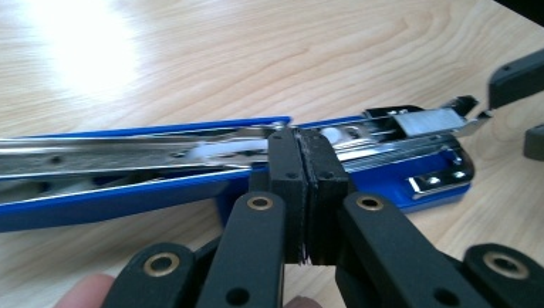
**Question:** Which is the more faraway one, pixel x=354, y=144 or pixel x=125, y=19?
**Answer:** Pixel x=125, y=19 lies farther out.

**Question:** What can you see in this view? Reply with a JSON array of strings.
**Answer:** ["stapler", "wood-grain tabletop", "black gripper fingers", "human fingertips"]

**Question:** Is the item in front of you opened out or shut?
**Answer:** Opened out

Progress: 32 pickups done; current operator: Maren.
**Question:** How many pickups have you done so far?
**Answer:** 32 pickups

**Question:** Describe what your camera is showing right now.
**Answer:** A blue and metal stapler lies opened out on a light wood-grain surface, with your black gripper fingers in front of it and a person's fingertips at the bottom edge.

